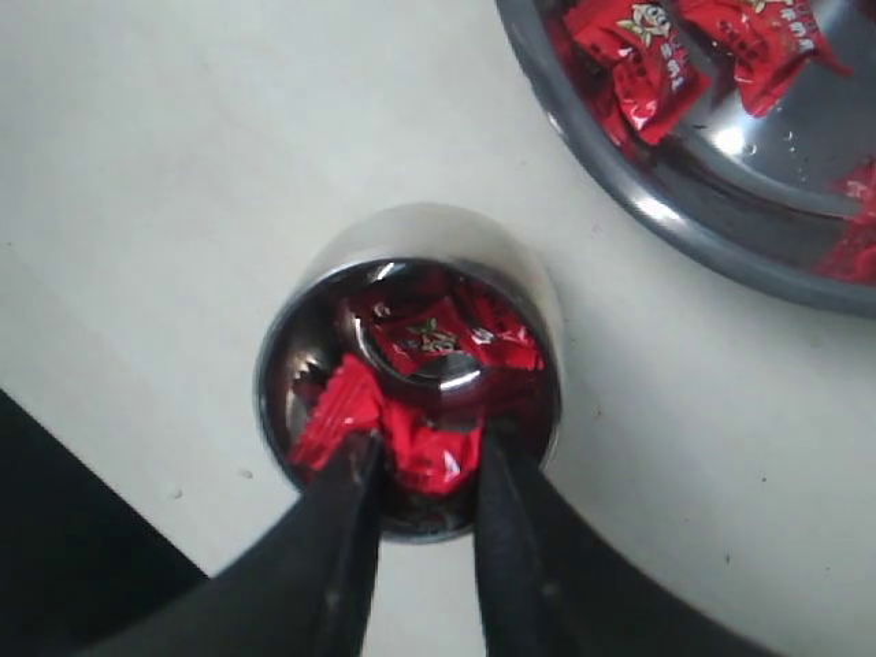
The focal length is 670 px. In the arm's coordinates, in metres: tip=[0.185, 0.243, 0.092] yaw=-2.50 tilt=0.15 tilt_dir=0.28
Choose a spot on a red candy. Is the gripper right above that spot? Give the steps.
Red candy: pixel (435, 449)
Where the gripper would land: (432, 479)
Gap right in the image: about 0.001 m
Gap up in the image: about 0.008 m
Image right, in the arm's axes = (cos(yaw), sin(yaw)) = (cos(-2.50), sin(-2.50)) = (-0.801, -0.598)
Image up, in the arm's axes = (-sin(yaw), cos(yaw)) = (0.598, -0.801)
Move = gap right * image right + gap up * image up = 0.001 * (-0.801, -0.598) + 0.008 * (0.598, -0.801) = (0.004, -0.007) m
Target = tip + move = (0.185, 0.243) + (0.004, -0.007) = (0.189, 0.236) m
Length of the move = sqrt(0.004^2 + (-0.007)^2) = 0.008 m
Lined up (within 0.02 m)? 0.008 < 0.02, so yes
